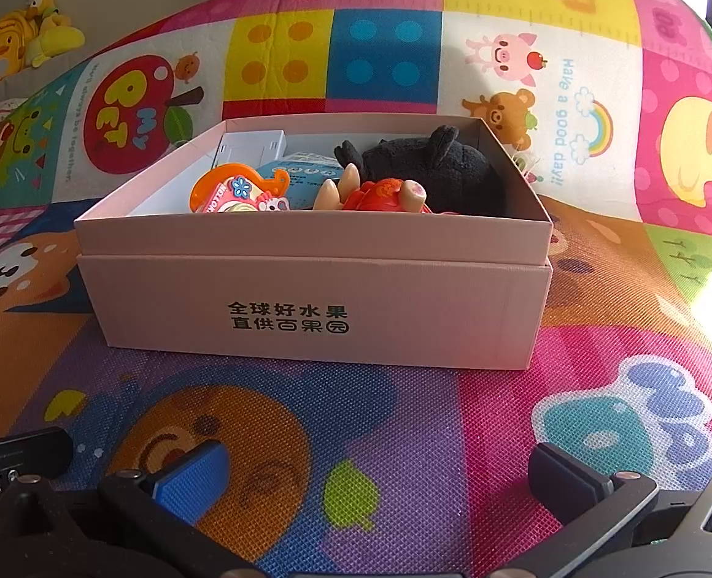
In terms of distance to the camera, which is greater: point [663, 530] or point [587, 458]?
point [587, 458]
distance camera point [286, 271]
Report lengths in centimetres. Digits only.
16.8
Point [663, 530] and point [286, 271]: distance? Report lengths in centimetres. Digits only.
14.4
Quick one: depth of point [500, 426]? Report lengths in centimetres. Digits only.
15.9
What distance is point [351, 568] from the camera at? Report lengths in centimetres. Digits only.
11.5
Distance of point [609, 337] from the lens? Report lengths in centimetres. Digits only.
19.7
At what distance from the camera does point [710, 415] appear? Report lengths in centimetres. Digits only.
14.9
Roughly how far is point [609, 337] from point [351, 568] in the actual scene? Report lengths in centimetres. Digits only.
16.0
